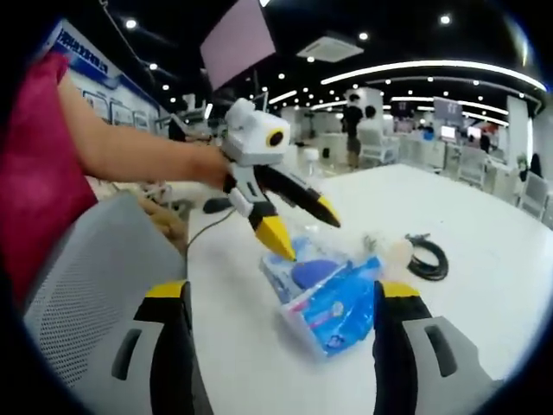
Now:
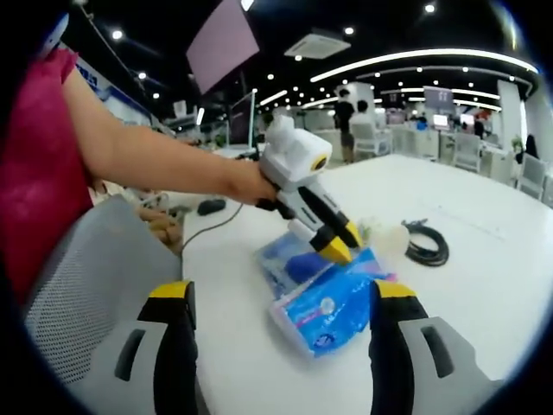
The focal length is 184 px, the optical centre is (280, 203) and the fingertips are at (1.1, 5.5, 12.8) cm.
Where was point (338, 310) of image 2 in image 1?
[348, 314]
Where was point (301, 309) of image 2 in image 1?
[314, 312]
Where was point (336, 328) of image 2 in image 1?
[346, 330]
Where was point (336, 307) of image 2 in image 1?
[345, 311]
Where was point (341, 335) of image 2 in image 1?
[351, 337]
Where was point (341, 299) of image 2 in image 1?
[350, 303]
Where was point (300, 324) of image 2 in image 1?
[313, 326]
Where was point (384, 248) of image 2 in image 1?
[388, 261]
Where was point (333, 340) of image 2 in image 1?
[343, 341]
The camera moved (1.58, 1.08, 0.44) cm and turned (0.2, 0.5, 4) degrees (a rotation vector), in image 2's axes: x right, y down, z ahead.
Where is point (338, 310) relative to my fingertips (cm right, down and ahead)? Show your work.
In image 1: (348, 314)
Lens distortion: too large to triangulate
Depth by eye ~ 15.8 cm
Right of the camera ~ 6.0 cm
Down from the camera ~ 11.0 cm
Offset = (right, down, depth) - fingertips = (6.0, 11.0, 15.8) - (1.1, 5.5, 12.8) = (4.9, 5.5, 3.0) cm
If I closed now, would that point be between the fingertips? no
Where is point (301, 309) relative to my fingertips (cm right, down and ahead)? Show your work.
In image 1: (314, 312)
Lens distortion: too large to triangulate
Depth by eye ~ 15.9 cm
Right of the camera ~ 2.1 cm
Down from the camera ~ 10.5 cm
Offset = (right, down, depth) - fingertips = (2.1, 10.5, 15.9) - (1.1, 5.5, 12.8) = (1.0, 5.0, 3.1) cm
If I closed now, would that point be between the fingertips? no
